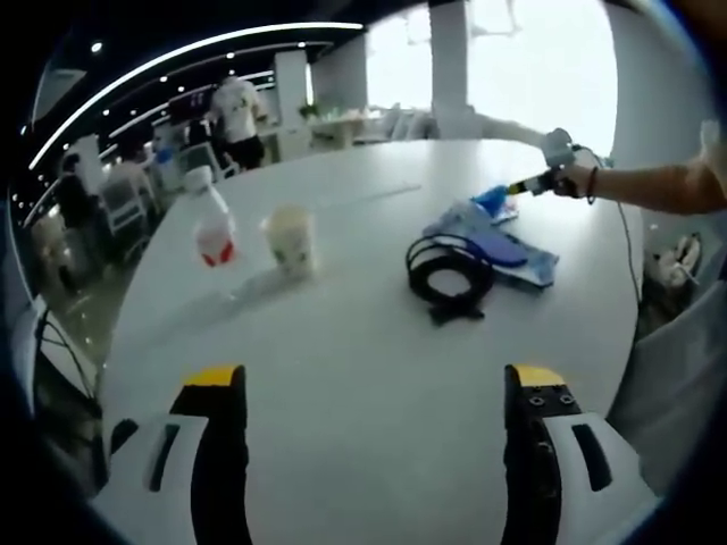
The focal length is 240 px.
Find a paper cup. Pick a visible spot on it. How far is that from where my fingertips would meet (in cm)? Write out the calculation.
Where the fingertips would meet: pixel (368, 359), depth ≈ 12.4 cm
Paper cup: pixel (284, 232), depth ≈ 26.3 cm
Ahead = object depth − fingertip depth = 26.3 − 12.4 = 13.9 cm
Right of the fingertips ≈ -9.9 cm
Down from the fingertips ≈ -9.0 cm
Total distance = √(ahead² + right² + down²) = √(13.9² + (-9.9)² + (-9.0)²) = 19.3 cm
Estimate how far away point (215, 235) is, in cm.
22.5
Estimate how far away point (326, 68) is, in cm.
428.2
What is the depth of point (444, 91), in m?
2.33
